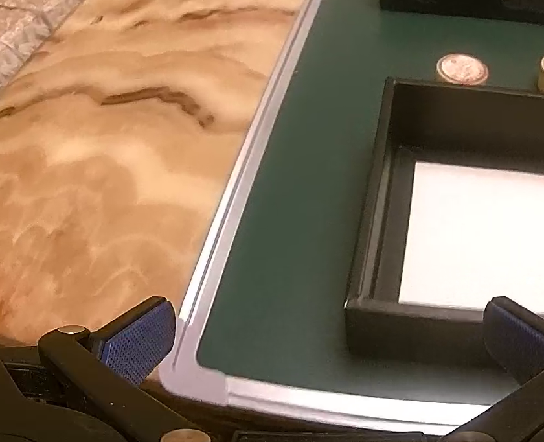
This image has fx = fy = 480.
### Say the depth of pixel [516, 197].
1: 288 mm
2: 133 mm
1: 288 mm

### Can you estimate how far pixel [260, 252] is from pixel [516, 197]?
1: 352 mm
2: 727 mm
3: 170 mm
3: 170 mm

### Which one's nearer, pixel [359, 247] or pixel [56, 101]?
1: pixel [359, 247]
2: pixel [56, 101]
1: pixel [359, 247]

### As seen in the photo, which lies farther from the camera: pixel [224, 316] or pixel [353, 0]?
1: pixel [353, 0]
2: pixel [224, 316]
1: pixel [353, 0]

